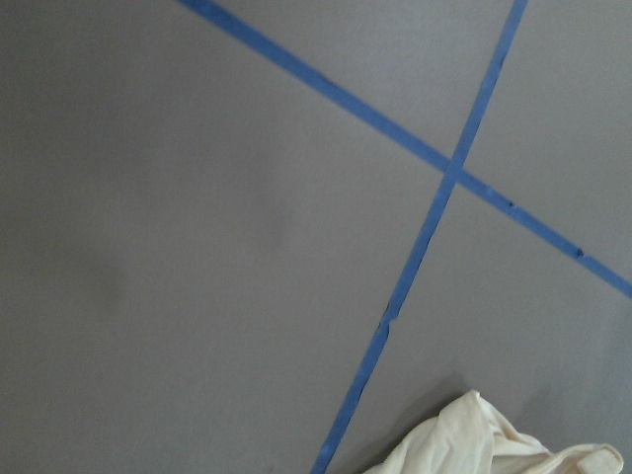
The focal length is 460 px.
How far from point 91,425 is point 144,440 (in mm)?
25

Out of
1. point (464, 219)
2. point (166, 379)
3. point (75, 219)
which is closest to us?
point (75, 219)

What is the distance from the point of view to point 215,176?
20.8cm

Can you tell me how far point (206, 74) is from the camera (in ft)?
0.658

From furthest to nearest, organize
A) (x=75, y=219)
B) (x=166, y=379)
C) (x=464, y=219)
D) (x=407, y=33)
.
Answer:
(x=464, y=219) > (x=407, y=33) > (x=166, y=379) > (x=75, y=219)

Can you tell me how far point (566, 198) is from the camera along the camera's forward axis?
0.950 feet

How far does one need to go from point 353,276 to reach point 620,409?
25.1cm

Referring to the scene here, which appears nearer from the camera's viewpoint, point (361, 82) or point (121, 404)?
point (121, 404)

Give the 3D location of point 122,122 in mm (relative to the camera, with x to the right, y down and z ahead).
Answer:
(-80, -49, 191)

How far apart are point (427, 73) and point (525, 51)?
69 mm

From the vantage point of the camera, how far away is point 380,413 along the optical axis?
0.257 metres

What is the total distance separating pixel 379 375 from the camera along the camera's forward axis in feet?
0.836

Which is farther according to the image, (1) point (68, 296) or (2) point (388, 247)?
(2) point (388, 247)

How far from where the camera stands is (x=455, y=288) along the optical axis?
0.267 metres

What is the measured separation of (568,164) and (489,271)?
0.086m

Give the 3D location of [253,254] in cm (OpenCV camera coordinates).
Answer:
(-3.0, 0.7, 21.9)

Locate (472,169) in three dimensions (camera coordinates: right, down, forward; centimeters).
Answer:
(8.8, -4.0, 26.0)

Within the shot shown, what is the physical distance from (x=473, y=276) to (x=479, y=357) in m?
0.051

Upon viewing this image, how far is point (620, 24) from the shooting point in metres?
0.288

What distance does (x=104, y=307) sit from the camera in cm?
19.9

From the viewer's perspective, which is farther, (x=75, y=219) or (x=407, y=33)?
(x=407, y=33)

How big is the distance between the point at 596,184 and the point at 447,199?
0.382ft

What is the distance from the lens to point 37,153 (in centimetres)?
18.1
